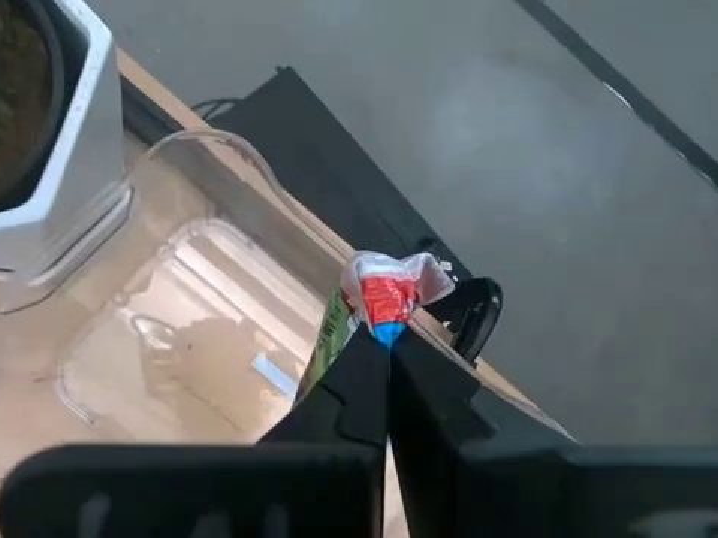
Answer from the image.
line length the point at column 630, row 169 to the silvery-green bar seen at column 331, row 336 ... 1698 millimeters
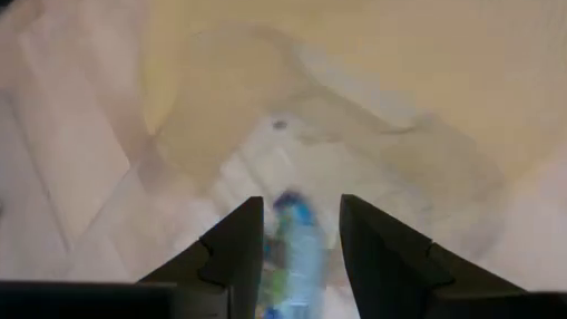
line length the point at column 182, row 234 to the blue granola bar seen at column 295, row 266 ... 101 millimeters
